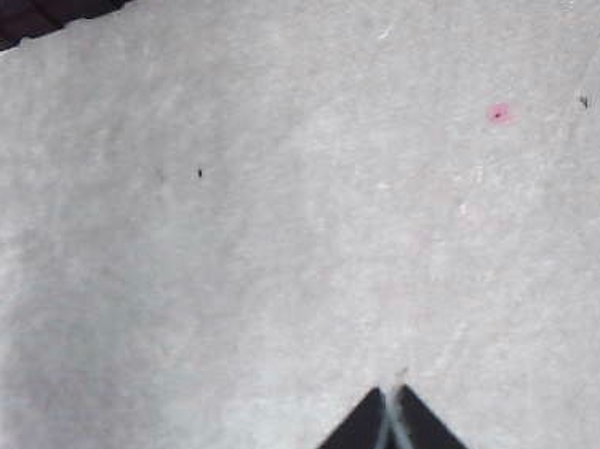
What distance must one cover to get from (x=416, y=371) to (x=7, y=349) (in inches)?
9.90

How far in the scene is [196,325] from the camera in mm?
382

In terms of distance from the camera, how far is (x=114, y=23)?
1.461 feet

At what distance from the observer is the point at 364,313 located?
33.8 centimetres

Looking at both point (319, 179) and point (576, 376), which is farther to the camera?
point (319, 179)

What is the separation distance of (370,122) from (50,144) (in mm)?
205

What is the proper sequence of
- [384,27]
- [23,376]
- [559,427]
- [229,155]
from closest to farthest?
[559,427], [384,27], [229,155], [23,376]

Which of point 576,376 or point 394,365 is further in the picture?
point 394,365

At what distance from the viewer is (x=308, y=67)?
1.236ft

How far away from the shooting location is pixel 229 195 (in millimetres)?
386

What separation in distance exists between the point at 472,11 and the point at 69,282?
26.4 centimetres

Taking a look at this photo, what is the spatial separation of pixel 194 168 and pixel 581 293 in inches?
8.39

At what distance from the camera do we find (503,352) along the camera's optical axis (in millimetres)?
304

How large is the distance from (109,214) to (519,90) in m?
0.23

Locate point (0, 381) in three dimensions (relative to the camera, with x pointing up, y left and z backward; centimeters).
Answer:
(-9.1, 17.1, -44.0)

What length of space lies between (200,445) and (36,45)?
0.27 meters

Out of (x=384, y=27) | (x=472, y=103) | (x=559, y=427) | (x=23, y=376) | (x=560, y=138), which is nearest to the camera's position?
(x=559, y=427)

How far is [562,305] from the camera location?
295 mm

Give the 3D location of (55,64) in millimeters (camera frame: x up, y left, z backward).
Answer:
(95, 144, -463)

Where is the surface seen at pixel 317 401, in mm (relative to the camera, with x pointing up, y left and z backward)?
(-85, -8, -342)

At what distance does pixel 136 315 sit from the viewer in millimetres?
402

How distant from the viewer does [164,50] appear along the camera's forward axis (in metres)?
0.42

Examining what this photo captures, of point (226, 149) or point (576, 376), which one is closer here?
point (576, 376)
